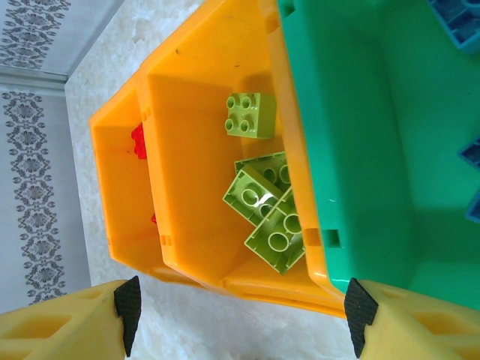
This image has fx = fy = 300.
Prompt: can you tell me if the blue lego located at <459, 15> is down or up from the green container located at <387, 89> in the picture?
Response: Up.

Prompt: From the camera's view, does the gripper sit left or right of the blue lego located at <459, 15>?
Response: Left.

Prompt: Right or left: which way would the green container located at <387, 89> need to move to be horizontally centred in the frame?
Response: Left.

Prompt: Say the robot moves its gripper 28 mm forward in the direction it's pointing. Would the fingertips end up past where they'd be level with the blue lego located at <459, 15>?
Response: No.

